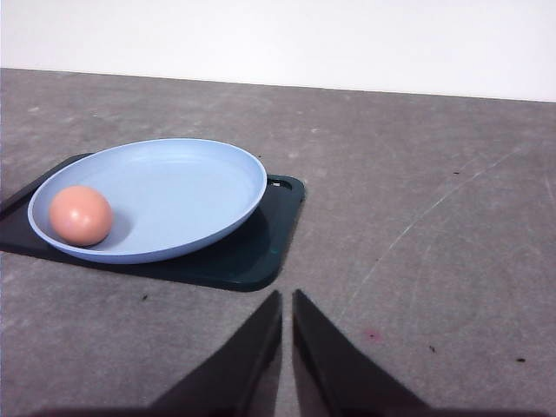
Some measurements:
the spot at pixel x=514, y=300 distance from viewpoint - 28.4 cm
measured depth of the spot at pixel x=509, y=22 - 60.7 cm
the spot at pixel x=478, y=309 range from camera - 27.5 cm
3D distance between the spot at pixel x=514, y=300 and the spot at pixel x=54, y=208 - 34.8 cm
